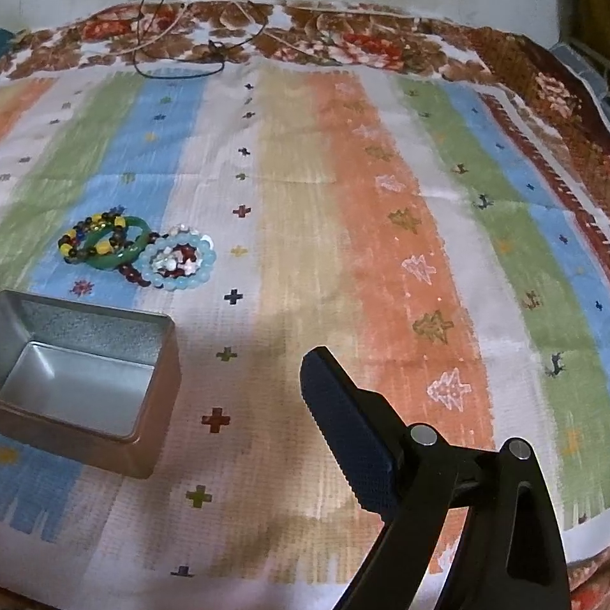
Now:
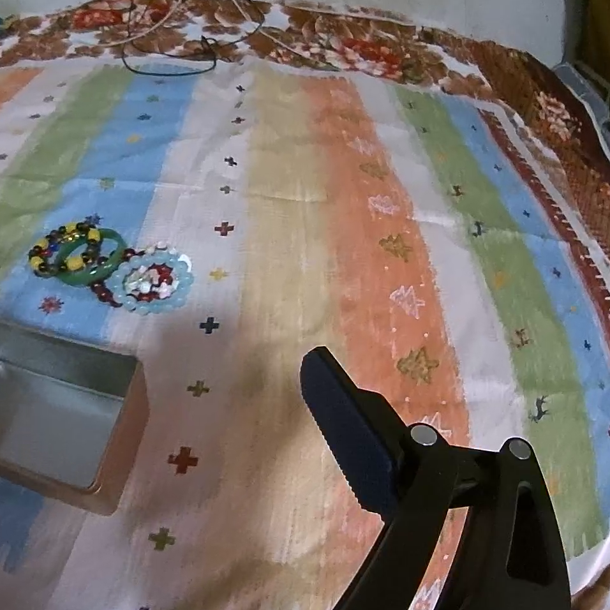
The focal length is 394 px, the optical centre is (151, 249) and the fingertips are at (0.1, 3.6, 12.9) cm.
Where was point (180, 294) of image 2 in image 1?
[204, 270]
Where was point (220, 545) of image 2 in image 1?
[255, 501]
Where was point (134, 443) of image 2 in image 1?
[167, 407]
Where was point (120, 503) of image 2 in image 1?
[156, 464]
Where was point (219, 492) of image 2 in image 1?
[252, 449]
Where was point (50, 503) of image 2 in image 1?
[87, 470]
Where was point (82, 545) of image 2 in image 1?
[120, 508]
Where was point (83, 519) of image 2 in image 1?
[120, 482]
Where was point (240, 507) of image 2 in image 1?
[273, 463]
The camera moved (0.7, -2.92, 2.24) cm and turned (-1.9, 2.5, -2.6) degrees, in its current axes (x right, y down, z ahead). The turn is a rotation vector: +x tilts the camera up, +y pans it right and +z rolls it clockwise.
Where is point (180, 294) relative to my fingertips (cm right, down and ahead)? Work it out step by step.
Match in image 1: (204, 270)
Lens distortion: small
With the camera's turn undone = (204, 270) rotated by (1.9, -2.5, 2.6) degrees = (186, 259)
Parallax in y = 259 − 294 = -35 px
Pixels from centre = 259 − 249 = 10 px
Depth = (focal length × move down − pixels from centre × move ahead) / parallax = (394 × (-2.92) − 10 × 2.24) / (-35) = (-1150.48 − 22.4) / (-35) = -1172.88 / (-35) = 33.5 cm
Right of the camera = (x − centre x) × depth / focal length = (180 − 151) × 33.5 / 394 = 2.5 cm
Down from the camera = (y − centre y) × depth / focal length = (294 − 249) × 33.5 / 394 = 3.8 cm
Offset = (right, down, depth) − fingertips = (2.5, 3.8, 33.5) − (0.1, 3.6, 12.9) = (2.4, 0.2, 20.6) cm
Between the fingers? no
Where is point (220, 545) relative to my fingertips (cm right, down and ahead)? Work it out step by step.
Match in image 1: (255, 501)
Lens distortion: too large to triangulate
Depth by eye ≈ 18.9 cm
Right of the camera ≈ 4.3 cm
Down from the camera ≈ 18.3 cm
Offset = (right, down, depth) − fingertips = (4.3, 18.3, 18.9) − (0.1, 3.6, 12.9) = (4.2, 14.7, 6.0) cm
Between the fingers? no
